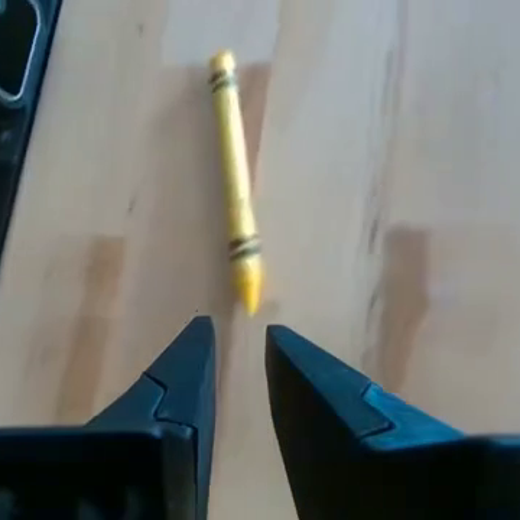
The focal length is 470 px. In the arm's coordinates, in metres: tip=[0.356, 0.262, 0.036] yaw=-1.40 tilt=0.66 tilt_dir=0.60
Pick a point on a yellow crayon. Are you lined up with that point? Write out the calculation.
Yellow crayon: pixel (224, 93)
Where the gripper would land, going straight down: (281, 348)
Error right in the image ≈ -0.016 m
Error up in the image ≈ 0.089 m
Image right, in the arm's axes = (cos(yaw), sin(yaw)) = (cos(-1.40), sin(-1.40)) = (0.170, -0.985)
Image up, in the arm's axes = (-sin(yaw), cos(yaw)) = (0.985, 0.170)
Move = error right · image right + error up · image up = -0.016 · (0.170, -0.985) + 0.089 · (0.985, 0.170) = (0.085, 0.031) m
New position = tip + move = (0.356, 0.262) + (0.085, 0.031) = (0.441, 0.293) m
Distance to move = √(0.085² + 0.031²) = 0.090 m
Lined up (within 0.02 m)? 0.090 ≥ 0.02, so no
